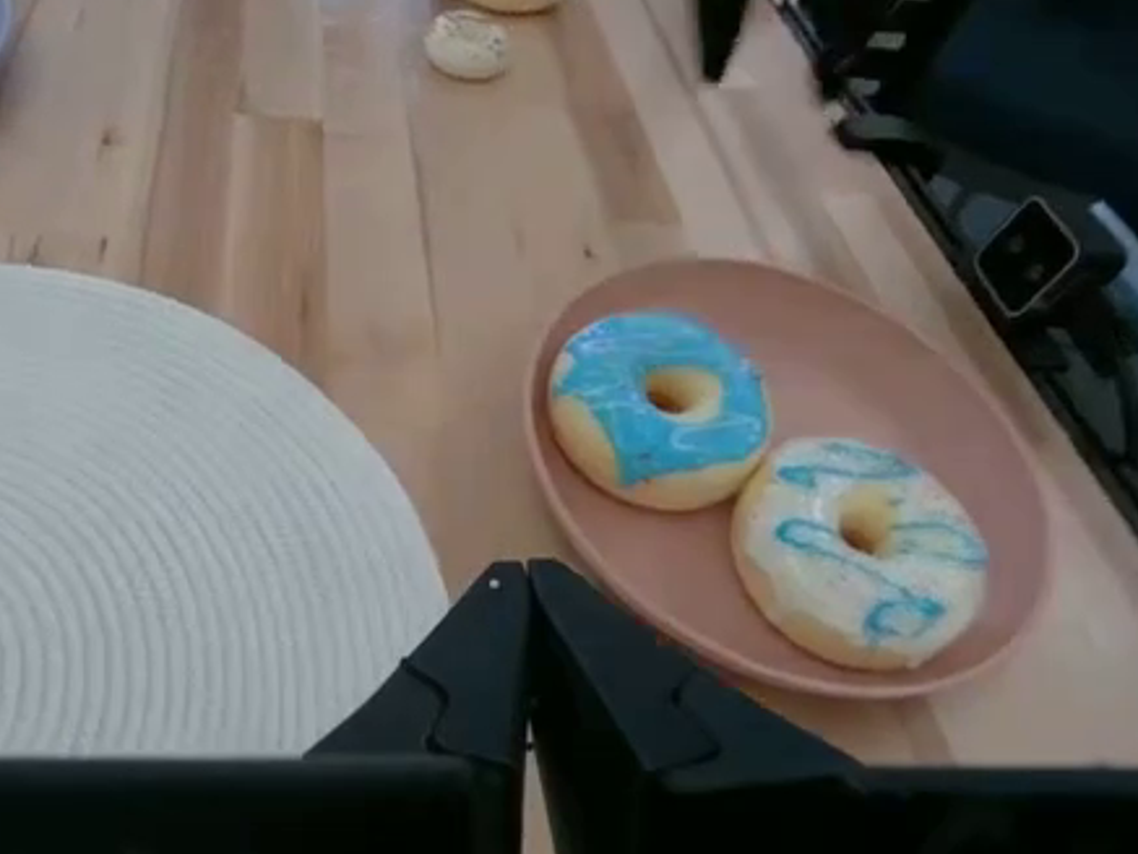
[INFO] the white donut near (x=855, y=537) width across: 7.8 centimeters
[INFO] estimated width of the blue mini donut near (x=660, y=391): 7.8 centimeters
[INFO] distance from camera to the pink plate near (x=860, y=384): 35.8 centimeters
